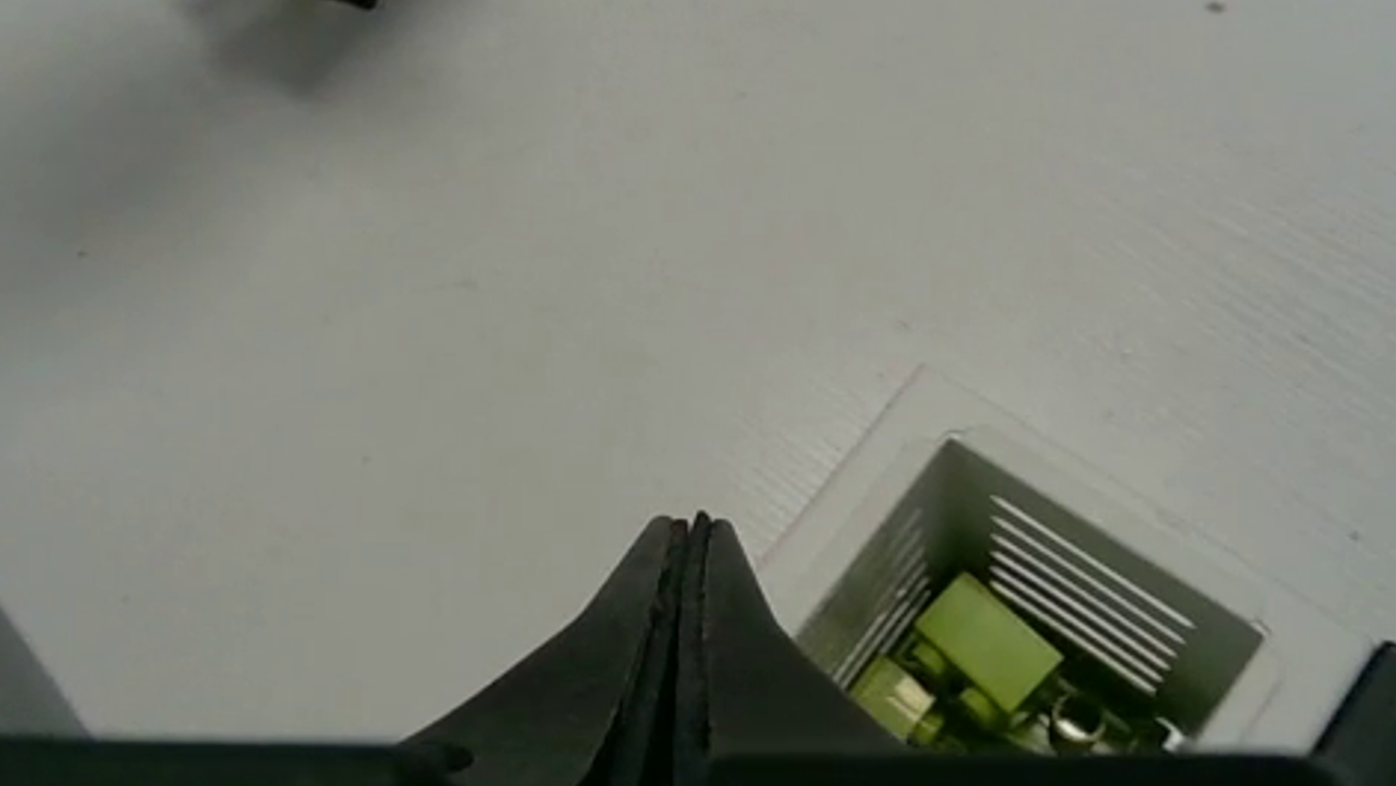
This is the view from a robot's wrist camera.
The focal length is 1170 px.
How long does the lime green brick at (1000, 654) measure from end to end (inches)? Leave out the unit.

1.2

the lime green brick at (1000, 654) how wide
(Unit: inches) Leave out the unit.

0.7

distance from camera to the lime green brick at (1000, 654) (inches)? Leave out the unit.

11.1

